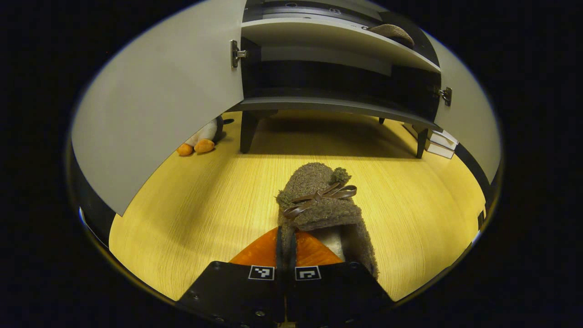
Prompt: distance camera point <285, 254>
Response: 89 mm

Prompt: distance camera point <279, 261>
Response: 78 mm

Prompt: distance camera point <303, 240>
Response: 109 mm

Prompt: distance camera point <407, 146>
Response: 346 mm

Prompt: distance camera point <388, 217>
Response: 175 mm

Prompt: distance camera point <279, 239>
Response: 110 mm

